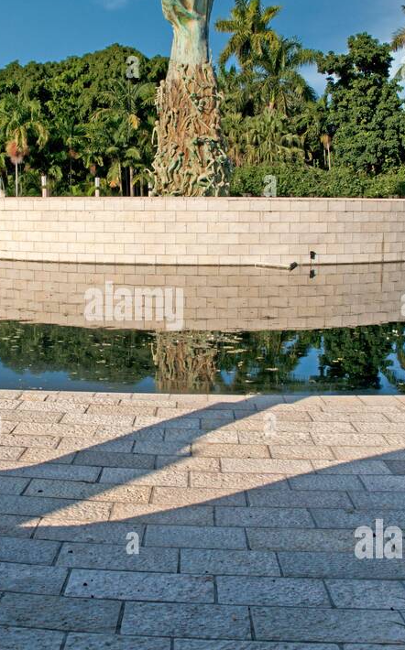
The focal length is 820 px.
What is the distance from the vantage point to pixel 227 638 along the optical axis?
4.19 meters

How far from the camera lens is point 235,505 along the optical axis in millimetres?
6103

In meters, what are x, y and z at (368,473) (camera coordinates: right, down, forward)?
(1.35, 1.22, 6.83)

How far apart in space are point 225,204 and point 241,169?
14.6 meters

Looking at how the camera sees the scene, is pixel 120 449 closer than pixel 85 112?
Yes

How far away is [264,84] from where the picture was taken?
52528mm

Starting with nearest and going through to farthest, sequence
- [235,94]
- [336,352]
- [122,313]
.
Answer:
[336,352] → [122,313] → [235,94]

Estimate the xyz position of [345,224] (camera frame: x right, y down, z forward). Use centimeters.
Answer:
(442, -311, 2608)

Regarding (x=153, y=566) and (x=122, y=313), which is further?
(x=122, y=313)

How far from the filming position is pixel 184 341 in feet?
44.8

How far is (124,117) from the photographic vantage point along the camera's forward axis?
169 feet

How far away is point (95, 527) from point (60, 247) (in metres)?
21.2

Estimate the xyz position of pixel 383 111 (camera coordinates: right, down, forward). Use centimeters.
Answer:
(1091, -1299, 5143)

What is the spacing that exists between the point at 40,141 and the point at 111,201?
29359mm

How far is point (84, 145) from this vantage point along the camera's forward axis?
2109 inches

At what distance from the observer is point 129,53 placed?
196ft

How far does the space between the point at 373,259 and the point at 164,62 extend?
125 feet

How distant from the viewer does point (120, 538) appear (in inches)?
214

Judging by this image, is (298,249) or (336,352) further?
(298,249)

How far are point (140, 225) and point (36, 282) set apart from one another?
487 cm

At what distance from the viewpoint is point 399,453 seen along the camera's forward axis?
738 cm

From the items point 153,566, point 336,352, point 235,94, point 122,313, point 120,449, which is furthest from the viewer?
point 235,94

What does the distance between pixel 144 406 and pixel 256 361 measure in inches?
144
